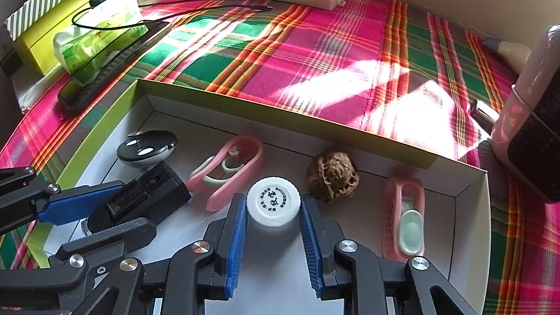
If a person looks straight into the lens, is the pink clip at pixel <245, 150> on their left side relative to the walnut at pixel <332, 177>?
Answer: no
In a horizontally flipped copy of this photo, which side of the pink clip at pixel <245, 150> would the walnut at pixel <332, 177> be on: right or left?
Answer: left
